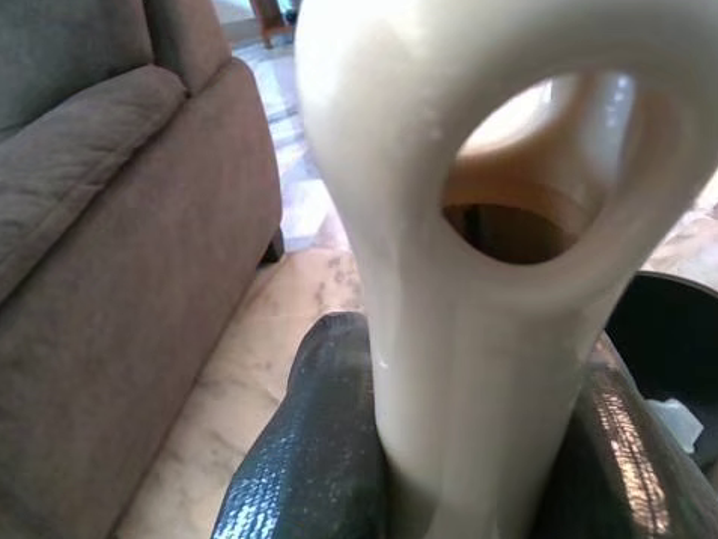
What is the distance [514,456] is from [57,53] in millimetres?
1125

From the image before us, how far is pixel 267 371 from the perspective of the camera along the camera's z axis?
4.064ft

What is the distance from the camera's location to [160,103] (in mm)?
1041

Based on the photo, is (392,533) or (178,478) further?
(178,478)

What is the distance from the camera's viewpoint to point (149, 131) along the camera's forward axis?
100.8 centimetres

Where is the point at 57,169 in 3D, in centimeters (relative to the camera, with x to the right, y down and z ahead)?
(-41.8, -13.8, 89.6)

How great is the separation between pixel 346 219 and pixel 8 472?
2.983 feet

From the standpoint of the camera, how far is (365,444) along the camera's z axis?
0.064m

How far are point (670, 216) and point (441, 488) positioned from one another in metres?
0.039

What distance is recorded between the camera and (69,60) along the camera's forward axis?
1.016 meters

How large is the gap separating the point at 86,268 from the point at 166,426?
31.3 cm

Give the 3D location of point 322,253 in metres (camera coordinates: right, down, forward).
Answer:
(-0.085, -0.037, 1.507)

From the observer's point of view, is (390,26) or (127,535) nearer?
(390,26)

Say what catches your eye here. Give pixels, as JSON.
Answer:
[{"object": "cream broom handle", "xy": [506, 244]}]

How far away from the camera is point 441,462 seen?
6.2 cm

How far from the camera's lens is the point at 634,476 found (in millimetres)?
56

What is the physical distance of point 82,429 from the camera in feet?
2.846

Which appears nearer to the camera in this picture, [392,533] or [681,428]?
[392,533]
